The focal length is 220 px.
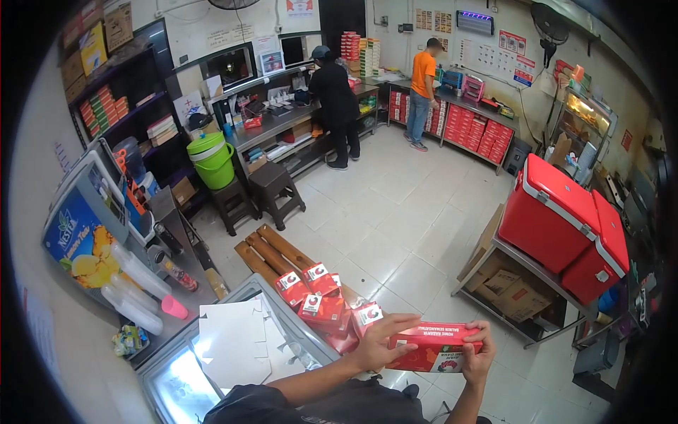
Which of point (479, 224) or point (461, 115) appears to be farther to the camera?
point (461, 115)

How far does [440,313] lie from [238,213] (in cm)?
201.3

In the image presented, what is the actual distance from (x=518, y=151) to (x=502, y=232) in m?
2.139

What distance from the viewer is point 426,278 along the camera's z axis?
1.600m

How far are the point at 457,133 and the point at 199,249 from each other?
3313mm

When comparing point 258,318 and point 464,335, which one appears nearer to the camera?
point 464,335

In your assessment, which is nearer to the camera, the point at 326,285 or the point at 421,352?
the point at 421,352

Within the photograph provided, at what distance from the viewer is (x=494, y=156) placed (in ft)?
7.309

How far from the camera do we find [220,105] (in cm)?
174.2

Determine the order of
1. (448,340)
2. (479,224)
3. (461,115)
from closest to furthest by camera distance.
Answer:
1. (448,340)
2. (479,224)
3. (461,115)

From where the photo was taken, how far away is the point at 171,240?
0.841 meters

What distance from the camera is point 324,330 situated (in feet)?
2.633

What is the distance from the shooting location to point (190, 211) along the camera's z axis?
6.571 feet

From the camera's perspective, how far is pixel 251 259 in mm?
1291

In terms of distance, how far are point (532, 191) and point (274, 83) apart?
263.7 centimetres

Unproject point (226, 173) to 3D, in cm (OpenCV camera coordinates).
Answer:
(-95.7, -29.6, 160.9)

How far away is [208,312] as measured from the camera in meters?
0.667

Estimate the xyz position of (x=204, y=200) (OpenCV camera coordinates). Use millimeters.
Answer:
(-1463, -96, 1988)

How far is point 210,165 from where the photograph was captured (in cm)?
145.9

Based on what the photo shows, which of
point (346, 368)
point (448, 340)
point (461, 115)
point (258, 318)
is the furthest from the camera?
point (461, 115)

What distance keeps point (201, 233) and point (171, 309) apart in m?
1.678

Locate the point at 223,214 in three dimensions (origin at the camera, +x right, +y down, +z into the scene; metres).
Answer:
(-1.158, 0.052, 1.912)

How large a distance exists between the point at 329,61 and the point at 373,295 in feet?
7.149
